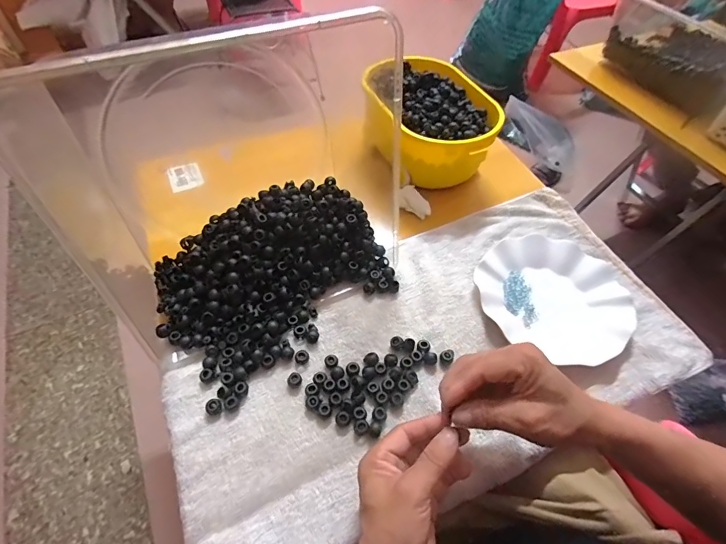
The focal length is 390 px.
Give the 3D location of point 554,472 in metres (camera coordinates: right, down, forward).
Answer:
(0.221, 0.231, 0.454)

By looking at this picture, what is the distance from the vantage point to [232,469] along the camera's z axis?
0.38 m

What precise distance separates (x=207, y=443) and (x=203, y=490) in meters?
0.04

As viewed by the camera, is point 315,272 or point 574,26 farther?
point 574,26

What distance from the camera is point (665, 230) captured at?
1.37m

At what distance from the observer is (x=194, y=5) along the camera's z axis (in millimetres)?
1877

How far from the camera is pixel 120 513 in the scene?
772 millimetres

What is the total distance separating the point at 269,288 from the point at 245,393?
117 mm

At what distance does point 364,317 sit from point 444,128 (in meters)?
0.29

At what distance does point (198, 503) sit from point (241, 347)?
0.491 feet

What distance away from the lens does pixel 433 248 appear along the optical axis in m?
0.55

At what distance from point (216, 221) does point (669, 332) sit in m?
0.58

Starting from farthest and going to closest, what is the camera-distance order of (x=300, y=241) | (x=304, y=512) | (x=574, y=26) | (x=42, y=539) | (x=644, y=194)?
(x=574, y=26) → (x=644, y=194) → (x=42, y=539) → (x=300, y=241) → (x=304, y=512)

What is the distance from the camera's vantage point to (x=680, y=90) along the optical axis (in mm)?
808

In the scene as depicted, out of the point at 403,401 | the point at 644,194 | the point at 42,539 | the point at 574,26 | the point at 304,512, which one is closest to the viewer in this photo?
the point at 304,512

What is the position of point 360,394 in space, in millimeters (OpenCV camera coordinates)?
(-2, 130, 418)

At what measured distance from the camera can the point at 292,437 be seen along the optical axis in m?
0.40

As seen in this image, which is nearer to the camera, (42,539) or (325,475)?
(325,475)

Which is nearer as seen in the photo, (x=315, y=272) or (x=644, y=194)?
(x=315, y=272)

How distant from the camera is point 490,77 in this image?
1.64 meters

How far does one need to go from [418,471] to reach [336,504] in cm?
10.7

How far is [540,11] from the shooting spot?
1.45 m

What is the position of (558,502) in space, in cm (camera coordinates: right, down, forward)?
(20.3, 24.0, 40.9)
